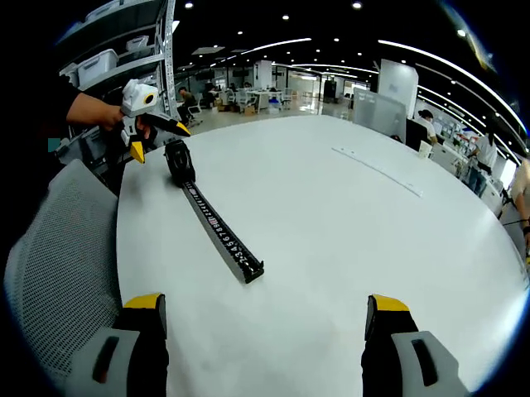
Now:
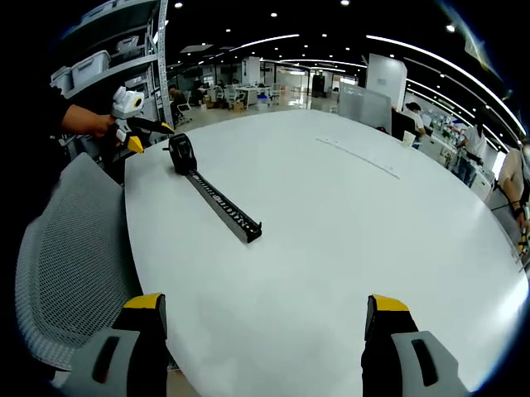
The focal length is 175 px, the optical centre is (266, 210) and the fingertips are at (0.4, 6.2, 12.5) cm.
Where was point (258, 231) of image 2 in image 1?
[259, 271]
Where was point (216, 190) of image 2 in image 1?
[213, 210]
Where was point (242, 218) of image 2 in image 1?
[241, 251]
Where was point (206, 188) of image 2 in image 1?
[202, 207]
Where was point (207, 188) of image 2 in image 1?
[203, 208]
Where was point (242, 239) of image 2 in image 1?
[239, 278]
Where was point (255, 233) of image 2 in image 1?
[255, 273]
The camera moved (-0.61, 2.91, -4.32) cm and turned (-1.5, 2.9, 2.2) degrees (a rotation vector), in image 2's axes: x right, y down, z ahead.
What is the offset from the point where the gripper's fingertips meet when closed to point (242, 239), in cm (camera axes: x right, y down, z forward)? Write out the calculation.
In image 1: (239, 278)
Lens distortion: too large to triangulate
Depth ≈ 22.9 cm
Right of the camera ≈ -3.3 cm
Down from the camera ≈ 3.9 cm
Offset = (right, down, depth) - fingertips = (-3.3, 3.9, 22.9) - (0.4, 6.2, 12.5) = (-3.7, -2.3, 10.4) cm
Would closing now pinch that exact spot? no
